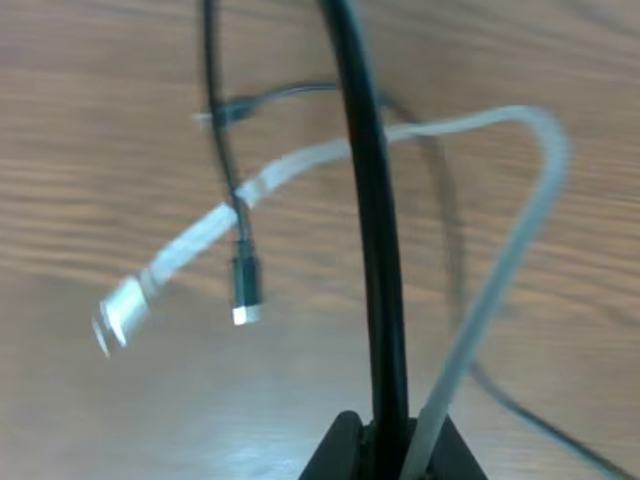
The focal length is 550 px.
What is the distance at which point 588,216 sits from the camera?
37.0cm

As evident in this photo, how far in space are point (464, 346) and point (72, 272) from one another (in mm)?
261

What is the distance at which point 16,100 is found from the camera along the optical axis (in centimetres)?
39.6

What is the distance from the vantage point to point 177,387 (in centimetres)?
36.6

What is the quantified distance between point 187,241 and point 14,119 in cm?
14.2

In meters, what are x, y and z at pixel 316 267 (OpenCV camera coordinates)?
(-0.001, 0.018, 0.373)

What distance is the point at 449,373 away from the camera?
35.9 centimetres

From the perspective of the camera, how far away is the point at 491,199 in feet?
1.228

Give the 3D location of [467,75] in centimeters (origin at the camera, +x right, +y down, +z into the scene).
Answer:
(10.6, -11.8, 38.7)

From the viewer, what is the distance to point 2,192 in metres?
0.388

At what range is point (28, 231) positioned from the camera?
38.4 centimetres

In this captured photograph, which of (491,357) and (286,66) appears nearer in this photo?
(491,357)

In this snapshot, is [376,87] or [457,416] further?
[376,87]

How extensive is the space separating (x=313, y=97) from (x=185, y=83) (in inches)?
3.42

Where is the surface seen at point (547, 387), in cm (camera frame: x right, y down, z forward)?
(15.4, 10.0, 35.5)

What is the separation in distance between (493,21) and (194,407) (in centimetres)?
33.9

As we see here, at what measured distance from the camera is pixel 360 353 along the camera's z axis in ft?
1.196

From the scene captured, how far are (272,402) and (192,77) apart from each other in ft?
0.744

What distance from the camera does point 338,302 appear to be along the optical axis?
1.209 ft

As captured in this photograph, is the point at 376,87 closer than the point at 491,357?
No

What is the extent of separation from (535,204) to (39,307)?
336 mm
